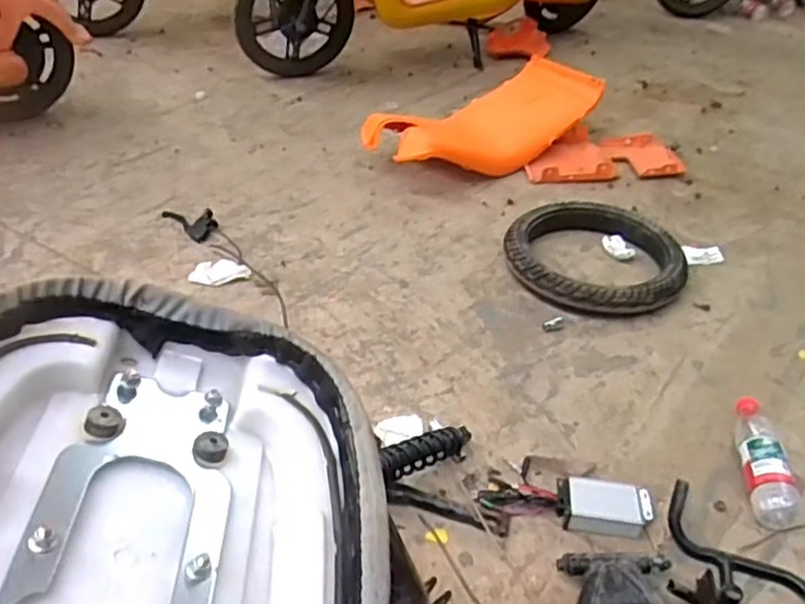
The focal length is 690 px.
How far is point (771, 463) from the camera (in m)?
0.996
